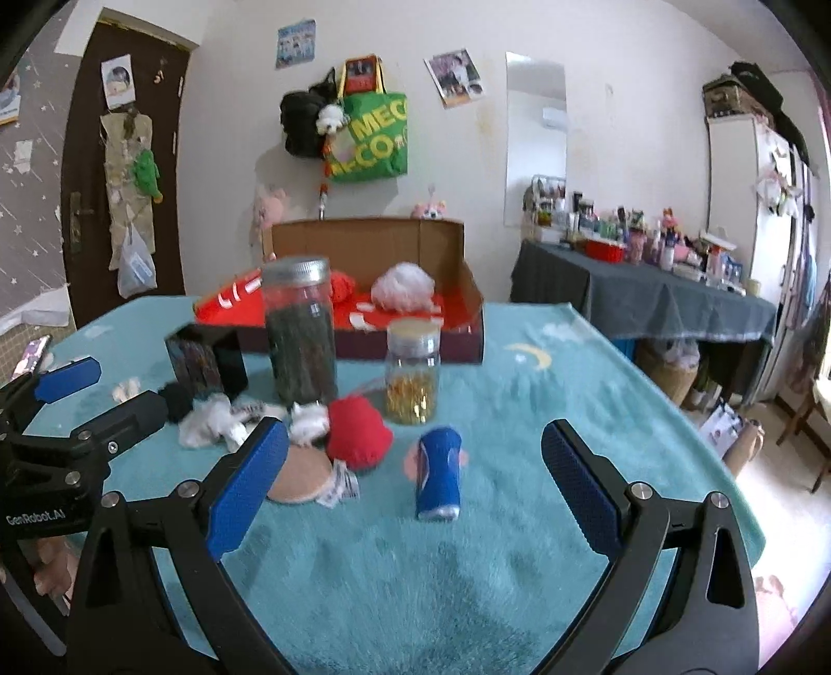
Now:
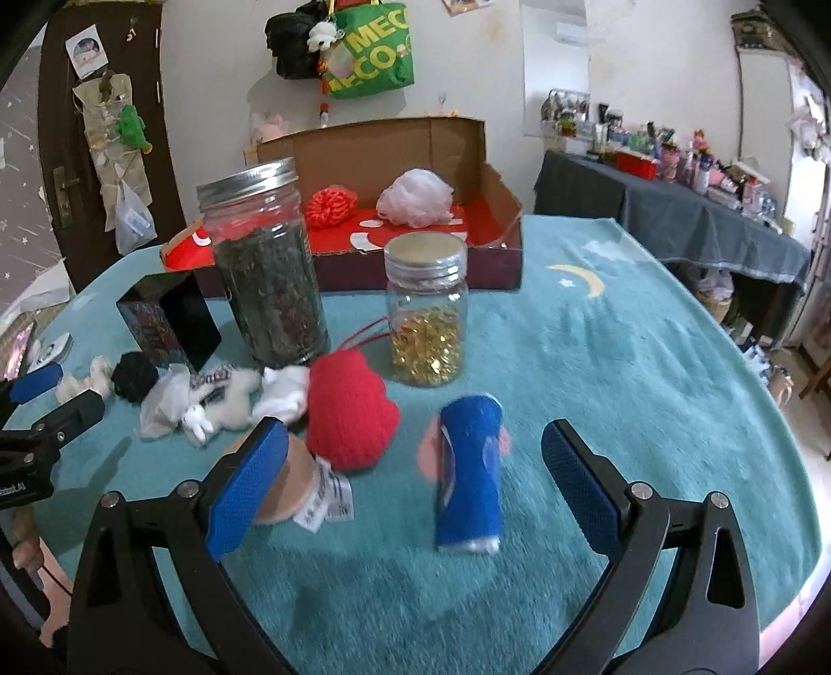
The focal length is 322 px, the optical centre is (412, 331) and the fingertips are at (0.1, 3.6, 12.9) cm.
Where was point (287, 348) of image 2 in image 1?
[311, 392]
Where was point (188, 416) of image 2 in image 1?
[233, 430]
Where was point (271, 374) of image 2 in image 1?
[298, 408]
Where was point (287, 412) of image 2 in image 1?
[316, 430]
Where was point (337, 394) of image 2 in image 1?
[351, 419]
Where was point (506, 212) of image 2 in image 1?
[474, 303]
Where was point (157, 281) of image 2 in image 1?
[206, 329]
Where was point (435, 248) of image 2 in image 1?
[420, 330]
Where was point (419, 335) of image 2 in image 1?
[406, 388]
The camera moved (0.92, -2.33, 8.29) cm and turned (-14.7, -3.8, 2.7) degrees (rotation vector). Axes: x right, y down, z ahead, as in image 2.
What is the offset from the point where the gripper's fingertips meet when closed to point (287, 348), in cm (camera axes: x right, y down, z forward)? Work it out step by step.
In image 1: (311, 392)
Lens distortion: small
Without the rotation = (311, 392) rotated by (14.7, 3.8, -2.7) degrees = (337, 312)
Disparity in x = 337 - 287 = 50 px
Pixels from centre = 337 - 412 = -75 px
Depth = (focal length · move right - pixels from centre · move ahead) / disparity = (322 · 0.92 - (-75) · 8.29) / 50 = (296.24 - (-621.75)) / 50 = 917.99 / 50 = 18.4 cm
Right of the camera ≈ -7.5 cm
Down from the camera ≈ 1.0 cm
From the fingertips = (right, down, depth) - fingertips = (-7.5, 1.0, 18.4) - (0.1, 3.6, 12.9) = (-7.6, -2.6, 5.5) cm
Between the fingers? no
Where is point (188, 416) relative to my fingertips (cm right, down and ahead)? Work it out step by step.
In image 1: (233, 430)
Lens distortion: too large to triangulate
Depth by eye ≈ 14.4 cm
Right of the camera ≈ -12.6 cm
Down from the camera ≈ 4.8 cm
From the fingertips = (right, down, depth) - fingertips = (-12.6, 4.8, 14.4) - (0.1, 3.6, 12.9) = (-12.7, 1.2, 1.5) cm
Between the fingers? no
